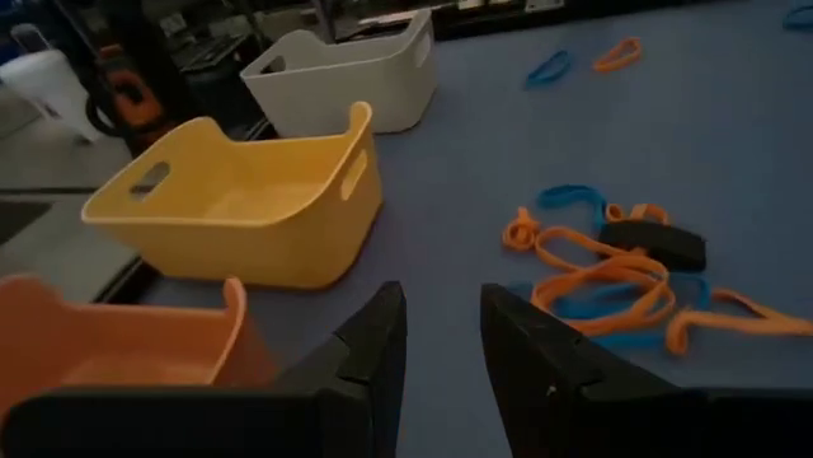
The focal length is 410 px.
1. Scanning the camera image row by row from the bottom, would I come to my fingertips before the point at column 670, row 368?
no
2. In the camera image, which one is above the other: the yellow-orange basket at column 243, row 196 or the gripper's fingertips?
the yellow-orange basket at column 243, row 196
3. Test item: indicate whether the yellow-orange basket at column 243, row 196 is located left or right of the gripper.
left
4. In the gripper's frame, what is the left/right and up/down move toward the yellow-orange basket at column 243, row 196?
left by 17.5 centimetres / down by 4.9 centimetres
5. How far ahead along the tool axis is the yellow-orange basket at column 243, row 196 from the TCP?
29.6 centimetres
